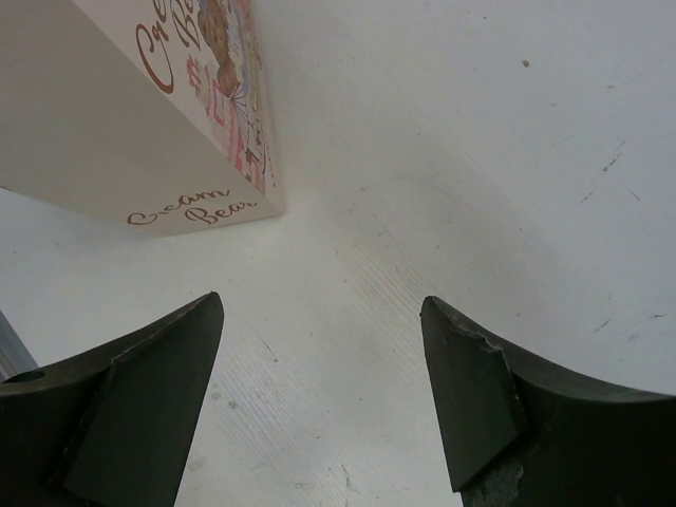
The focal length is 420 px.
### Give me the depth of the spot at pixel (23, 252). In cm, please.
34.8

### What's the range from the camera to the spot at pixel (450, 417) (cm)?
11.5

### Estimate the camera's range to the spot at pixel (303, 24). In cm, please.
37.0

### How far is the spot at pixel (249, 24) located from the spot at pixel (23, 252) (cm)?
27.3

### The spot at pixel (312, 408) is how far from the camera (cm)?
31.9

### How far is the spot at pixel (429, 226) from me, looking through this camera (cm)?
33.7

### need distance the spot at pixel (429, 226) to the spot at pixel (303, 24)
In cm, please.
21.5

